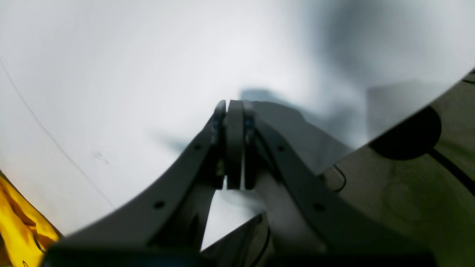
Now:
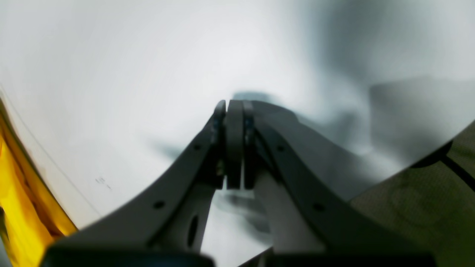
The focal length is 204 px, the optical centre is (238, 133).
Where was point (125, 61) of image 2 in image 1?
[135, 55]
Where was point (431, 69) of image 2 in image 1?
[422, 70]
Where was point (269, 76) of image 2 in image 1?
[273, 73]
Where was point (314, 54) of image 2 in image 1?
[316, 53]
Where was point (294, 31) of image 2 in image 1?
[298, 32]
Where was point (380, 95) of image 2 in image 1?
[375, 93]
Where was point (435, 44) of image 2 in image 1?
[426, 48]
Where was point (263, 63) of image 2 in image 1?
[268, 60]
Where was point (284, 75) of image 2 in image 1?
[287, 72]
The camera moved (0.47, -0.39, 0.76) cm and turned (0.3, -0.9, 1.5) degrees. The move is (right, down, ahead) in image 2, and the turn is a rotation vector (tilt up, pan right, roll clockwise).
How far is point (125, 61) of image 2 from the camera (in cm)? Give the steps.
In image 1: (135, 55)
Lens distortion: small
Without the rotation = (135, 55) rotated by (-0.3, 0.9, -1.5) degrees = (137, 59)
Shift in x = 137 - 125 = 12 px
Pixels from centre = 137 - 238 = -101 px
Depth = (focal length * move right - pixels from centre * move ahead) / shift = (204 * 0.47 - (-101) * 0.76) / 12 = (95.88 - (-76.76)) / 12 = 172.64 / 12 = 14.4 cm
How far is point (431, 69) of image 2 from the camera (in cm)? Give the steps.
In image 1: (422, 70)
Lens distortion: small
Without the rotation = (422, 70) rotated by (-0.3, 0.9, -1.5) degrees = (426, 65)
Shift in x = 426 - 431 = -5 px, too small to triangulate
Depth: about 8.9 cm
